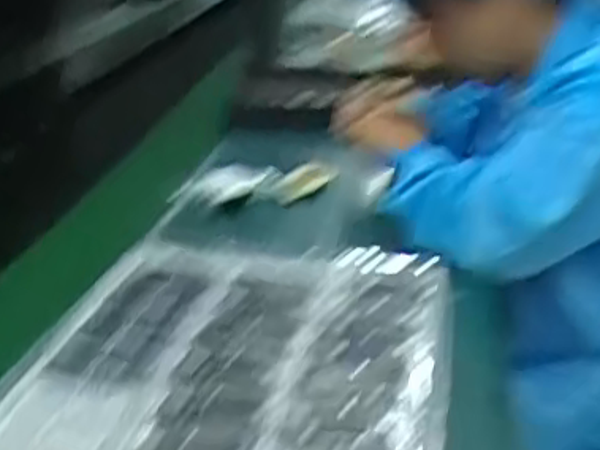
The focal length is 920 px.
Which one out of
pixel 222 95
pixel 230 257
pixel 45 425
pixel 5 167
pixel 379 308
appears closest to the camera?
pixel 45 425

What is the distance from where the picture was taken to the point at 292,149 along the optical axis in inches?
55.96

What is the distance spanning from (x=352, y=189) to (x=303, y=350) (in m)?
0.44

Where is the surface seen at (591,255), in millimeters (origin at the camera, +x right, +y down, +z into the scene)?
(319, 33, 989)

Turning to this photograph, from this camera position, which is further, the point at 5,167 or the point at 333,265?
the point at 5,167

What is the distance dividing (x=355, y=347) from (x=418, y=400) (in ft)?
0.41

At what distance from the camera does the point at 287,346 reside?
0.73 metres

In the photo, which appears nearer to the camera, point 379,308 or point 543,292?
point 379,308

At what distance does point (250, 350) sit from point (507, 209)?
14.24 inches

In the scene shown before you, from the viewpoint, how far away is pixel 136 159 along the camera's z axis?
1681mm

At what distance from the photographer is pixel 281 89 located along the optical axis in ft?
5.16

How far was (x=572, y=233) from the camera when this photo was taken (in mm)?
963

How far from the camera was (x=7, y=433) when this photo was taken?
597 millimetres

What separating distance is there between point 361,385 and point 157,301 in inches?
8.93

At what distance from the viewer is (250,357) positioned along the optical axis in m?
0.70

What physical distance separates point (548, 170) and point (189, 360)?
44.7cm

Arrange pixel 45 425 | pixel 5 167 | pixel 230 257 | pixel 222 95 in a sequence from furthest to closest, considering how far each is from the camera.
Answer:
1. pixel 5 167
2. pixel 222 95
3. pixel 230 257
4. pixel 45 425

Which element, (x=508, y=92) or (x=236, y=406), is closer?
(x=236, y=406)

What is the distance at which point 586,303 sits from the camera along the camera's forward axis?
40.27 inches

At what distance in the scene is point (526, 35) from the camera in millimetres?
1174

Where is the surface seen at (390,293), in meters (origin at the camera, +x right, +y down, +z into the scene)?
(0.080, 0.061, 0.810)

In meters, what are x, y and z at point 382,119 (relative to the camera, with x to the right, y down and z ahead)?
(0.100, -0.125, 1.126)

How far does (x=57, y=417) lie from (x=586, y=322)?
2.110ft
